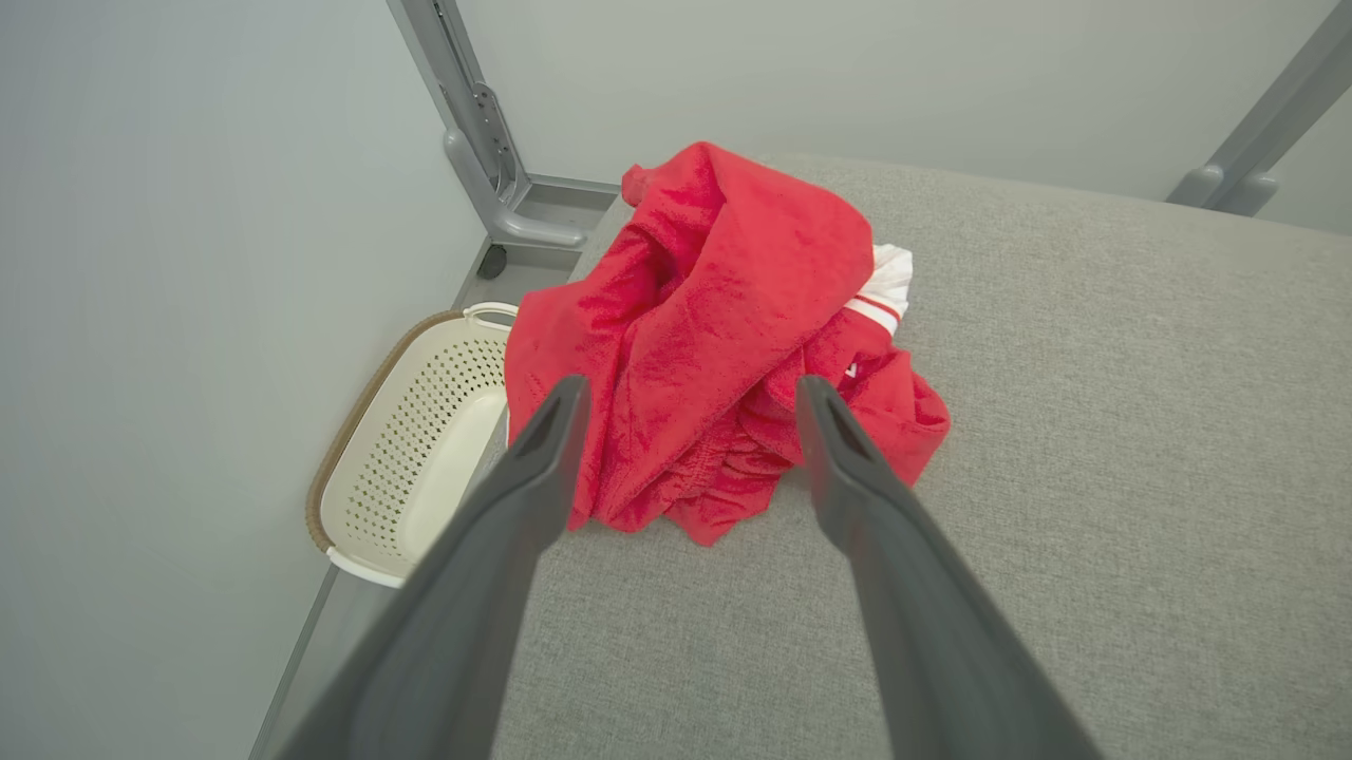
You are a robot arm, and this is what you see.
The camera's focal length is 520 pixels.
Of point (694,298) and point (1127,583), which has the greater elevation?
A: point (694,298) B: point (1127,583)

A

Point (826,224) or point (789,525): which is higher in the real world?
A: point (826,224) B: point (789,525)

A

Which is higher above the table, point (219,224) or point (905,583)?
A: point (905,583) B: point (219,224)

A

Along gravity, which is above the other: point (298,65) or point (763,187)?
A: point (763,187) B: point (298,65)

A

